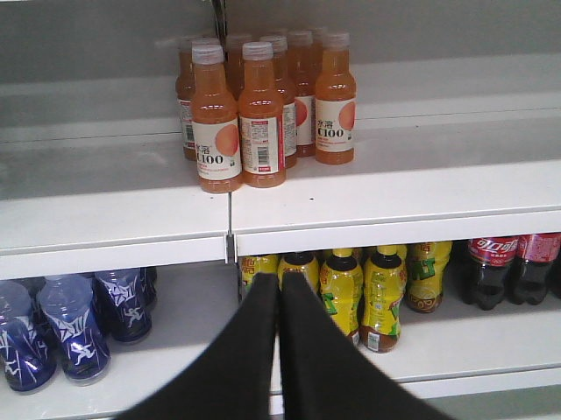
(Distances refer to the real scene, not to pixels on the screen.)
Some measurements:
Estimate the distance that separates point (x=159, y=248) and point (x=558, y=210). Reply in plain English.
Point (x=159, y=248) and point (x=558, y=210) sit about 501 mm from each other.

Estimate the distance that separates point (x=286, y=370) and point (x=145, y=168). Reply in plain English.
Point (x=286, y=370) and point (x=145, y=168) sit about 657 mm from each other.

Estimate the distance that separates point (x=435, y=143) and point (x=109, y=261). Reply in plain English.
Point (x=435, y=143) and point (x=109, y=261) sit about 568 mm from each other.

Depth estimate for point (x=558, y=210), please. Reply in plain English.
By my estimate, point (x=558, y=210) is 555 mm from the camera.

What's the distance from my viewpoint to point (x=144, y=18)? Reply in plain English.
From the lens, point (x=144, y=18) is about 729 mm away.

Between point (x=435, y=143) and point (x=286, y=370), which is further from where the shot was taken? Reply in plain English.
Between point (x=286, y=370) and point (x=435, y=143), the more distant from the lens is point (x=435, y=143).

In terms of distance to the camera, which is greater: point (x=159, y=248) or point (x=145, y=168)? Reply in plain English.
Looking at point (x=159, y=248) and point (x=145, y=168), the one further back is point (x=145, y=168).

